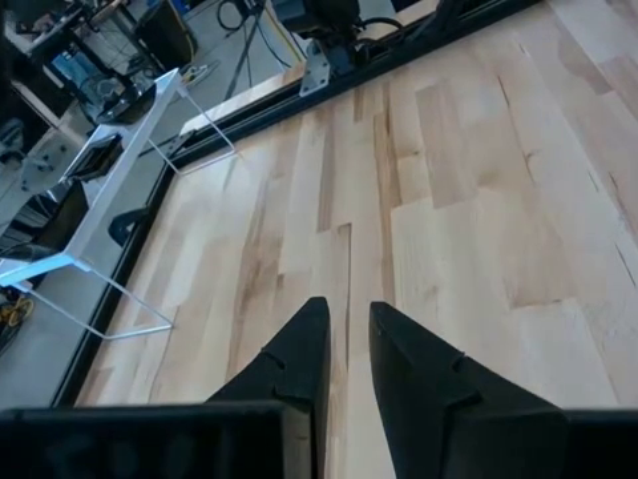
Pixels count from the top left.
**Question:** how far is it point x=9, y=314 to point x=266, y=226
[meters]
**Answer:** approx. 3.009 m

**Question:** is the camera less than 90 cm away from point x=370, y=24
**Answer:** yes

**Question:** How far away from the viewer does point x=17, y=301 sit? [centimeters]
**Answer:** approx. 289.1 cm

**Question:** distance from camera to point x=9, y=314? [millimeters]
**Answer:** approx. 2758 mm

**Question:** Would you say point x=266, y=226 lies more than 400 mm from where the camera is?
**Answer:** yes

